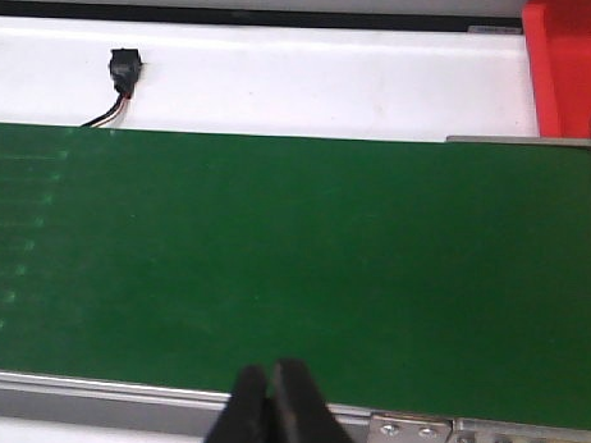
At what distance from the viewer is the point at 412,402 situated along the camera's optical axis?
264mm

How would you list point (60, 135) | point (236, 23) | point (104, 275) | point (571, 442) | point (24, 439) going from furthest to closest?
point (236, 23), point (60, 135), point (24, 439), point (104, 275), point (571, 442)

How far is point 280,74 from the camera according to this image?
1.572ft

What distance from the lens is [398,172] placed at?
1.085 ft

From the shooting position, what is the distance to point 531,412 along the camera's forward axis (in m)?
0.260

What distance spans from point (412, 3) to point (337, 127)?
4.83 inches

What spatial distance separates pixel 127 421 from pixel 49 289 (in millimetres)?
78

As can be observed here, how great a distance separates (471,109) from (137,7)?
0.280m

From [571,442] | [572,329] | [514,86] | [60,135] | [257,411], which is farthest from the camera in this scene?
[514,86]

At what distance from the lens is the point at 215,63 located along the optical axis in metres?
0.489

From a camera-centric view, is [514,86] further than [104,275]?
Yes

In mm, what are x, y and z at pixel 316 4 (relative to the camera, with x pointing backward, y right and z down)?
(-499, 16, -168)

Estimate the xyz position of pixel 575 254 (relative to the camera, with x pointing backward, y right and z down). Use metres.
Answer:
(-0.300, 0.129, 0.015)

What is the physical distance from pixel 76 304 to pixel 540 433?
21.0 centimetres

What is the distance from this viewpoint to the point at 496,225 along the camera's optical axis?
0.310 m

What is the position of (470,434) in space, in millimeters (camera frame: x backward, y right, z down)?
(-261, 71, 87)

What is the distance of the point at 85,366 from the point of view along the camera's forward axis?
277 mm

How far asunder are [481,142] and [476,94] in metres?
0.133

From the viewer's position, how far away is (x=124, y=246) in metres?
0.311

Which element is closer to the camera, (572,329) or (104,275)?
(572,329)

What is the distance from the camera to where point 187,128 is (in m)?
0.453

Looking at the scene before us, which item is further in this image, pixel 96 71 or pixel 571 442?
pixel 96 71

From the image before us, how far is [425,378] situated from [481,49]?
0.989 feet
